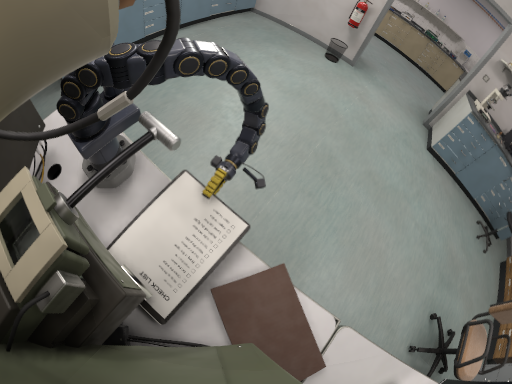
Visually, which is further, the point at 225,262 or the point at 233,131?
the point at 233,131

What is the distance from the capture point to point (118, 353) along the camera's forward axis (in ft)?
0.78

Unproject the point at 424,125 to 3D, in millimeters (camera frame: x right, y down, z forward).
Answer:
(2478, -978, 2604)

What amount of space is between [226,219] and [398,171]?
6.891 ft

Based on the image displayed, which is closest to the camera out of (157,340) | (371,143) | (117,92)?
(157,340)

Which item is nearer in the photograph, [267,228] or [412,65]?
[267,228]

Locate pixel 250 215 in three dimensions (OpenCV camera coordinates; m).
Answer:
(-0.035, 0.148, 1.428)

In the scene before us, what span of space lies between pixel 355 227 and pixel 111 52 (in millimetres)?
1694

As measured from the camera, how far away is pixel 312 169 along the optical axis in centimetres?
170.6

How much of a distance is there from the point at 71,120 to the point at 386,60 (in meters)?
4.95

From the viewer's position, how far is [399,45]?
392.7cm

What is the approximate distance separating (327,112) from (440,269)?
1.93 meters

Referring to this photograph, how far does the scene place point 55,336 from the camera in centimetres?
18.6

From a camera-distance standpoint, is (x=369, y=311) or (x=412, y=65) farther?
(x=412, y=65)

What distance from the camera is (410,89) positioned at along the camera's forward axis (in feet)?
10.22

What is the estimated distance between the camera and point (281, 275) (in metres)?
0.55

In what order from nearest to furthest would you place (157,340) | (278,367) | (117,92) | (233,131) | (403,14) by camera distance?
(278,367), (157,340), (117,92), (233,131), (403,14)

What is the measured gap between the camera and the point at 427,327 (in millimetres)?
1301

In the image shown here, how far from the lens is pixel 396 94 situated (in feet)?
9.17

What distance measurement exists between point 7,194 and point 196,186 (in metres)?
0.42

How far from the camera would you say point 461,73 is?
10.640 feet

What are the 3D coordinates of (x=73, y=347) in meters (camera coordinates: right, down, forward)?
(-0.285, 0.243, 0.213)

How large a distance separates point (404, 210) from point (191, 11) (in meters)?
3.29
